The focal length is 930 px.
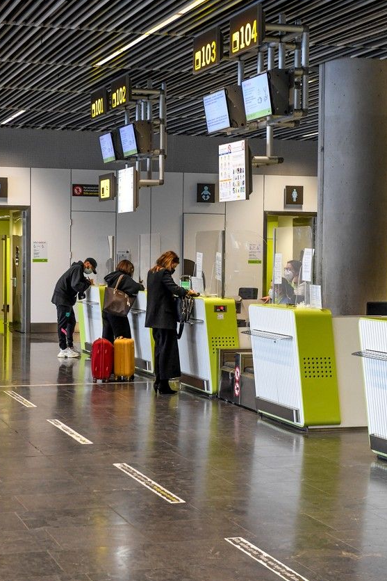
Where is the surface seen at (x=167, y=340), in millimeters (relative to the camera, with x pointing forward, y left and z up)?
(10048, 285, -544)

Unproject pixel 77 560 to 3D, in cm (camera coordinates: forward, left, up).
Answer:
(431, 54, -125)

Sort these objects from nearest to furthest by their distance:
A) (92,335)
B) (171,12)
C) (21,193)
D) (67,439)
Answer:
(67,439) < (171,12) < (92,335) < (21,193)

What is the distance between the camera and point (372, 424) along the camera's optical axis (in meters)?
6.85

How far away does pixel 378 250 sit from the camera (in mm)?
10022

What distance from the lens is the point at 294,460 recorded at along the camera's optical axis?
6737 mm

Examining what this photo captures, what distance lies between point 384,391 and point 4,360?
25.6ft

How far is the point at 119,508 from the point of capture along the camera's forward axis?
17.4 ft

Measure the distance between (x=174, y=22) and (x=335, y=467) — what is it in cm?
509

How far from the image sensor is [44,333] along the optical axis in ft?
58.5

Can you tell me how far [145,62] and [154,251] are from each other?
2.73m

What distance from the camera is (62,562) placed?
4.27 m

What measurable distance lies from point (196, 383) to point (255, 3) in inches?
162

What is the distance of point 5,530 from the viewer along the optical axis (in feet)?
15.7

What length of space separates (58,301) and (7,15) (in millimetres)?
5134

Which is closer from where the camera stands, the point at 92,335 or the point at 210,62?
the point at 210,62

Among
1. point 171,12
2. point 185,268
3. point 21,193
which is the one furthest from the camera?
point 21,193

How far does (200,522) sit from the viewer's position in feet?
16.5

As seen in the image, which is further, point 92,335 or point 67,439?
point 92,335

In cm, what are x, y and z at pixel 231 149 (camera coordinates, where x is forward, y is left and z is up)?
(1020, -42, 154)

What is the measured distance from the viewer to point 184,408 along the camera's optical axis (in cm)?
915

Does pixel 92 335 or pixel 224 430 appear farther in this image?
pixel 92 335

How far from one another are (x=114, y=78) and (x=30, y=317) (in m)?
6.60
